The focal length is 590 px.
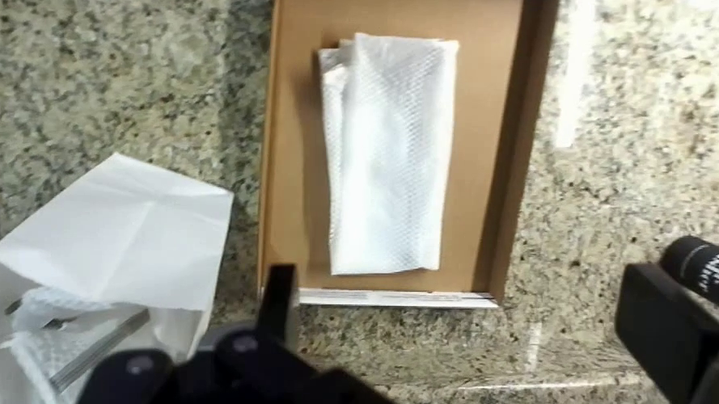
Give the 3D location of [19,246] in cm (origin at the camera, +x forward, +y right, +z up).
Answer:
(39.3, -22.7, -3.0)

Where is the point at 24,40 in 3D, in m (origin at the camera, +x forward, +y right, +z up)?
(0.648, -0.362, 0.174)

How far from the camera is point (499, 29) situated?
72.9cm

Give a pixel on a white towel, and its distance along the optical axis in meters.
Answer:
(42, 312), 0.386 meters

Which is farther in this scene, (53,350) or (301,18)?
(301,18)

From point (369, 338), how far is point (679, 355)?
69.8 cm

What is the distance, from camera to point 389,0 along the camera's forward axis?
2.291ft

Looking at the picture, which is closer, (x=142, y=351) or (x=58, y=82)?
(x=142, y=351)

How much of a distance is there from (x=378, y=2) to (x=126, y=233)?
1.302 feet

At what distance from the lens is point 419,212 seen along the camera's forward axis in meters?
0.717

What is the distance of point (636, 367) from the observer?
848 millimetres

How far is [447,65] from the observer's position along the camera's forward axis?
689 millimetres

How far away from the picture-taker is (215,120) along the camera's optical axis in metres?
0.704

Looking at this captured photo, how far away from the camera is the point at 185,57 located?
682mm

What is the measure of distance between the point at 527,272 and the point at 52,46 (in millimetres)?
654

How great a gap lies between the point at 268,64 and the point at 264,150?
10.4 cm

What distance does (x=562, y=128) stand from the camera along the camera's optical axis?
783 millimetres

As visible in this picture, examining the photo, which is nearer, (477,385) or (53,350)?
(53,350)
